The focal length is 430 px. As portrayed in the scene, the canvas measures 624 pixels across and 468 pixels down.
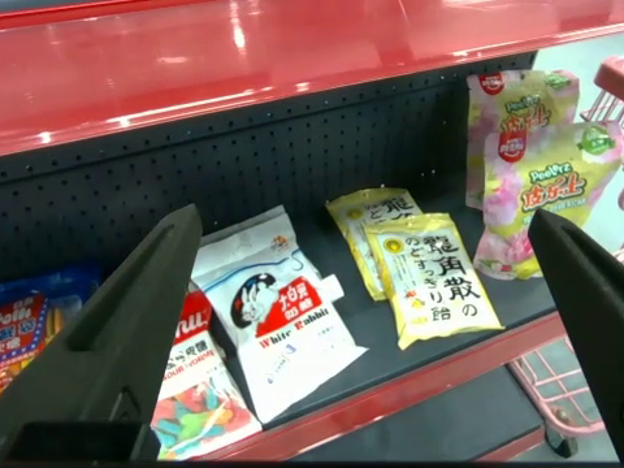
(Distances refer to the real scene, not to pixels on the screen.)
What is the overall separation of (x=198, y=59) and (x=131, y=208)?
425mm

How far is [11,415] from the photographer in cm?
6.8

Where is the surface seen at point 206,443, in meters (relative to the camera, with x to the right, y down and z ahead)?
(-0.106, 0.211, 0.429)

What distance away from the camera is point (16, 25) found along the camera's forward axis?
0.137 meters

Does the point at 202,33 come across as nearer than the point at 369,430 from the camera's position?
Yes

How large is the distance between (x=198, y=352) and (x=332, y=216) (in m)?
0.278

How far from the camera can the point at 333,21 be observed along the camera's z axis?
16.1 cm

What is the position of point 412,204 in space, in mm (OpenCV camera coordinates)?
(152, -43, 635)

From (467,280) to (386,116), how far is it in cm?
24.6

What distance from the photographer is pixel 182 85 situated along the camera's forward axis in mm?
154

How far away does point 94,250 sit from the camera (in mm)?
550

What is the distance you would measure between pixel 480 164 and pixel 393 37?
479mm

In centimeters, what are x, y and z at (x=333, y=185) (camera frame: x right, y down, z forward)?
(3.2, -7.1, 63.1)

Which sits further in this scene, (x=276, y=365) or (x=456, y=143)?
(x=456, y=143)

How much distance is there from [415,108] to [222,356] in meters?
0.413

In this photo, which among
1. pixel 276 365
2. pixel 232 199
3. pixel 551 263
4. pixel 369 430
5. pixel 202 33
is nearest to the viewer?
pixel 551 263

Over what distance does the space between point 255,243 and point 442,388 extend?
290mm

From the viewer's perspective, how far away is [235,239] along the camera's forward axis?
540 millimetres

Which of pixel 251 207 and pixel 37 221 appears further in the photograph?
pixel 251 207

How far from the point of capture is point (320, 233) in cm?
62.1

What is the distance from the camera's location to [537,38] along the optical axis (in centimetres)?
18.6

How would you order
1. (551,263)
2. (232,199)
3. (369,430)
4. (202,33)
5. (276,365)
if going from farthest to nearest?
1. (369,430)
2. (232,199)
3. (276,365)
4. (202,33)
5. (551,263)

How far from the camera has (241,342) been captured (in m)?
0.476
